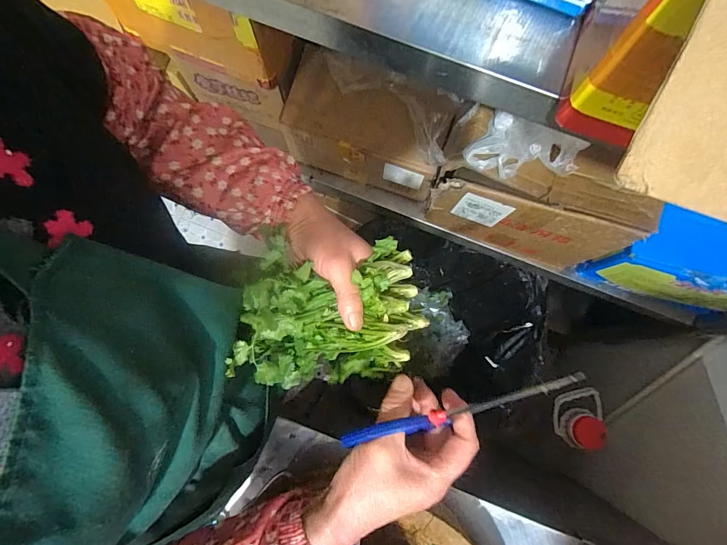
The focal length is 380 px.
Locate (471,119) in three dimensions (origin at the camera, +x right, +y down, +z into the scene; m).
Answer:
(0.170, -0.242, 0.594)

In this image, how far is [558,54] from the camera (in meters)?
0.397

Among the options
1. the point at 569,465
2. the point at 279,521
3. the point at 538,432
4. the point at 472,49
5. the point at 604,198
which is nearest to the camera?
the point at 279,521

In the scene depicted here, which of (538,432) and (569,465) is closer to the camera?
(569,465)

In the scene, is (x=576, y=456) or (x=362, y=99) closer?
(x=362, y=99)

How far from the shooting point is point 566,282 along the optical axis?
0.789 metres

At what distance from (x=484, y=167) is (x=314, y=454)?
0.501 m

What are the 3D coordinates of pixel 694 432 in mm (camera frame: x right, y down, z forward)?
(662, 320, 752)

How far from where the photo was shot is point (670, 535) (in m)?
0.717

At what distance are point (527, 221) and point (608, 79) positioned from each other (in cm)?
33.7

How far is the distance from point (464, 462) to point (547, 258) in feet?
1.843

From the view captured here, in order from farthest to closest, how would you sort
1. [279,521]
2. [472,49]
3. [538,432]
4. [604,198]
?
[538,432] > [604,198] > [472,49] > [279,521]

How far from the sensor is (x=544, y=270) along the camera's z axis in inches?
30.83

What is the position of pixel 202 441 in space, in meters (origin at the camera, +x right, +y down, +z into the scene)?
(-0.137, 0.144, 0.319)

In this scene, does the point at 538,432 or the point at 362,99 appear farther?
the point at 538,432

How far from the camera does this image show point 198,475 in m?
0.380

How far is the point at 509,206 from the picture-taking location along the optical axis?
1.917 feet

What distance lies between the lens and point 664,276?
0.624 m

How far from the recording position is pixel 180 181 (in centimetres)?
33.5

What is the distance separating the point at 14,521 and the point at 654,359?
1.163 m

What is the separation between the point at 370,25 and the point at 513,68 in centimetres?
15.0

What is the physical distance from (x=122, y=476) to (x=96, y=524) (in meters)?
0.025

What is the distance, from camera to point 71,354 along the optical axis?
197 millimetres
